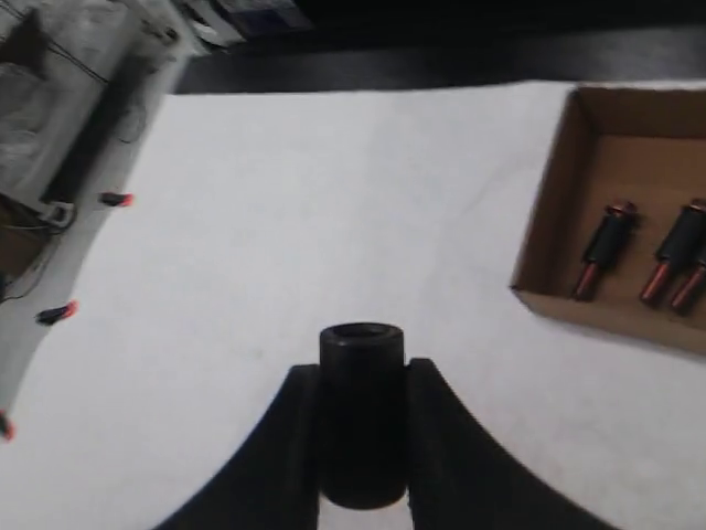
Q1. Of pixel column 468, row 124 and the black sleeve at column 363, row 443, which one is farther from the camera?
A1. pixel column 468, row 124

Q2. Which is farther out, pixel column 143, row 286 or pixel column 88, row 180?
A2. pixel column 88, row 180

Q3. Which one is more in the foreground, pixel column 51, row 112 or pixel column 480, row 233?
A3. pixel column 480, row 233

